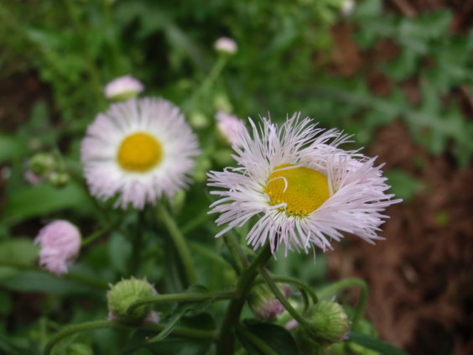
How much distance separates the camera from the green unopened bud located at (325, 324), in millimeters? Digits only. 96
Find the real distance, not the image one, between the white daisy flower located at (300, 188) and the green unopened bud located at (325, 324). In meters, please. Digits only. 0.020
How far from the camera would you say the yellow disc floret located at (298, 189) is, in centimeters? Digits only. 8.9
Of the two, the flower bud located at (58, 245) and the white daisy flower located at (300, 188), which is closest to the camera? white daisy flower
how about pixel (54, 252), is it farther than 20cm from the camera No
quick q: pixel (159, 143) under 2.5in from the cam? No
